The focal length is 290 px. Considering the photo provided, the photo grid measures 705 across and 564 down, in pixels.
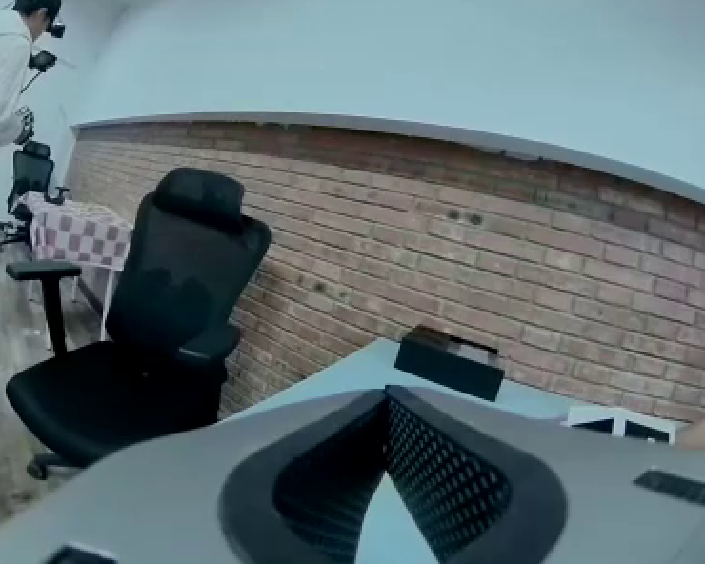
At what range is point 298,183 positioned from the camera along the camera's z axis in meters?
1.075

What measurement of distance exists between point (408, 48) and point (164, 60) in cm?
172.8

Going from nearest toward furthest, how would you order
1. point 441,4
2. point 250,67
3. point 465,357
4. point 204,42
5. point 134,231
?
1. point 465,357
2. point 441,4
3. point 134,231
4. point 250,67
5. point 204,42

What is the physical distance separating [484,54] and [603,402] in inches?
43.74

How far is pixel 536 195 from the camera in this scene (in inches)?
28.41

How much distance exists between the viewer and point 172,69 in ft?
4.403

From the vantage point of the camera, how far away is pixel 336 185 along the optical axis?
3.291 ft

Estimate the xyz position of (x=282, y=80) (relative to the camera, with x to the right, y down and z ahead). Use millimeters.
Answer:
(-291, -771, 955)

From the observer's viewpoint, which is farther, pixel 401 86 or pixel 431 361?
pixel 401 86

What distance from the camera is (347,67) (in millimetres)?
837

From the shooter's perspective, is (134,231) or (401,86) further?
(134,231)

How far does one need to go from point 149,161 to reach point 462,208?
1.931 meters

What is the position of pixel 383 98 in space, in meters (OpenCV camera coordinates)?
(0.088, -0.573, 0.782)

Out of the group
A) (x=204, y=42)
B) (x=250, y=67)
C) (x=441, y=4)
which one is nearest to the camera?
(x=441, y=4)

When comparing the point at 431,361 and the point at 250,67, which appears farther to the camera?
the point at 250,67

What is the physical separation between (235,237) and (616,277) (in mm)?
1196

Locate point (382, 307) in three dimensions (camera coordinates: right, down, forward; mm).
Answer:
(94, 84, 926)

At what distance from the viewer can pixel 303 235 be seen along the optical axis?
1.057 meters

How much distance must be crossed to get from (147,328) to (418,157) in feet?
3.534

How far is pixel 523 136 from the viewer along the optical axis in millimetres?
618

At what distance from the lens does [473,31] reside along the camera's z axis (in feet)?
2.147

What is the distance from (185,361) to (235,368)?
716mm

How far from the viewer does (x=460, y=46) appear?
676 millimetres
